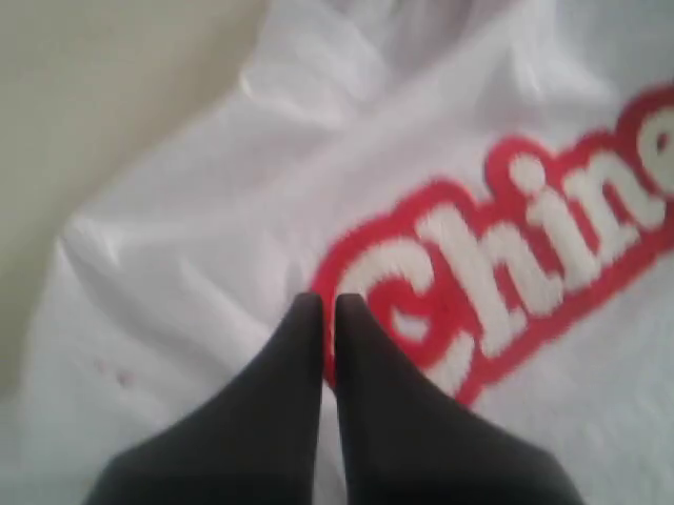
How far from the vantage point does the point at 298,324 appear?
0.101 meters

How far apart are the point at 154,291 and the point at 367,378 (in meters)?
0.157

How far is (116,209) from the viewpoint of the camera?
222 mm

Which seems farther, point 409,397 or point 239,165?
point 239,165

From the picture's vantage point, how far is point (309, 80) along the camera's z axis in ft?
0.800

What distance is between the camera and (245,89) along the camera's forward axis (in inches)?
9.45

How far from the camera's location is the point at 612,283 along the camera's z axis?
0.806 feet

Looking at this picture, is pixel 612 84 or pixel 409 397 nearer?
pixel 409 397

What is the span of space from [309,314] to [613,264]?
0.196 m

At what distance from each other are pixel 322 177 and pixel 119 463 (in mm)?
186

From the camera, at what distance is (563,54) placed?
262mm

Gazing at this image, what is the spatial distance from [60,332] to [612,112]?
27.6cm

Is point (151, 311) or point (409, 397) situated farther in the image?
point (151, 311)

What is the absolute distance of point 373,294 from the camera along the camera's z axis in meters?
0.225

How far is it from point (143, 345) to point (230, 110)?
10.9 centimetres

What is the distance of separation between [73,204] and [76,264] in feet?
0.084

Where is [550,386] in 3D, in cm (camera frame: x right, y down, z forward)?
(9.7, 7.1, 23.6)

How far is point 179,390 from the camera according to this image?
21.2cm

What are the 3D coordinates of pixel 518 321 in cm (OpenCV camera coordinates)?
(8.4, 4.2, 23.7)

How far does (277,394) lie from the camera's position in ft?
0.250

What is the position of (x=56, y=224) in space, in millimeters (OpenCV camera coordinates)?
(-116, -2, 218)
